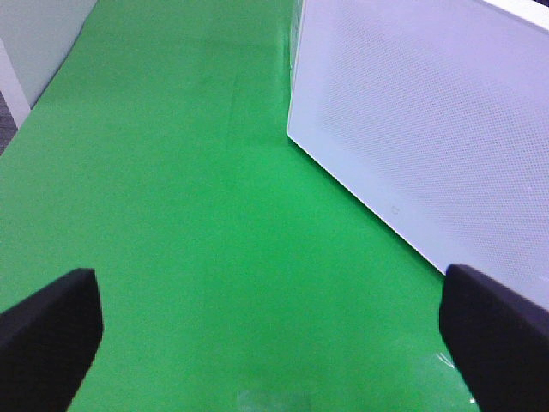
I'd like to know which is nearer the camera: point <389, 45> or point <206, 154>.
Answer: point <389, 45>
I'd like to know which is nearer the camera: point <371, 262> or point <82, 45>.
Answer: point <371, 262>
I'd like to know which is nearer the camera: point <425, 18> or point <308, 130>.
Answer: point <425, 18>
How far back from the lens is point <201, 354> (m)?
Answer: 0.362
